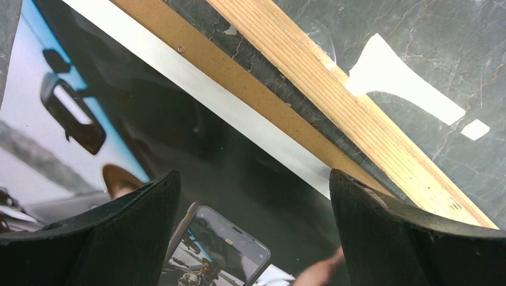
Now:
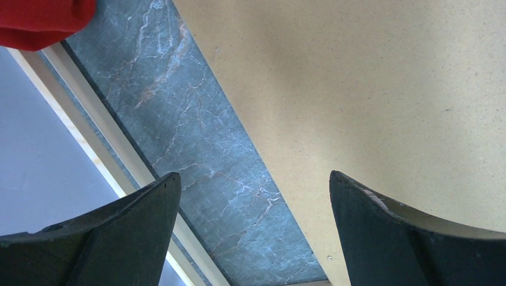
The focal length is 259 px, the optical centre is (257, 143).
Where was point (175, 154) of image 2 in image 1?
out of view
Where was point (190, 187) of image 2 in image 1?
out of view
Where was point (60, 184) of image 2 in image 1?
out of view
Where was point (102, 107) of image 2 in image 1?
out of view
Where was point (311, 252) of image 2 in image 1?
out of view
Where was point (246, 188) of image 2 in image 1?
out of view
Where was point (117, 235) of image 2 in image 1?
on the gripper
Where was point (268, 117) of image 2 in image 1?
out of view
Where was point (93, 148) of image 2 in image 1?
out of view
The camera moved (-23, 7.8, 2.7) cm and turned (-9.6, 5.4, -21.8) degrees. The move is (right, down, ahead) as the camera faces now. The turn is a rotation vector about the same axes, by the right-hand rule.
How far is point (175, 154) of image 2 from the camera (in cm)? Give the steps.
Match in image 1: out of view, so can't triangulate
Depth ≈ 27.3 cm
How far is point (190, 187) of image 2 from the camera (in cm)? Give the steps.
Match in image 1: out of view, so can't triangulate
Depth ≈ 28.6 cm
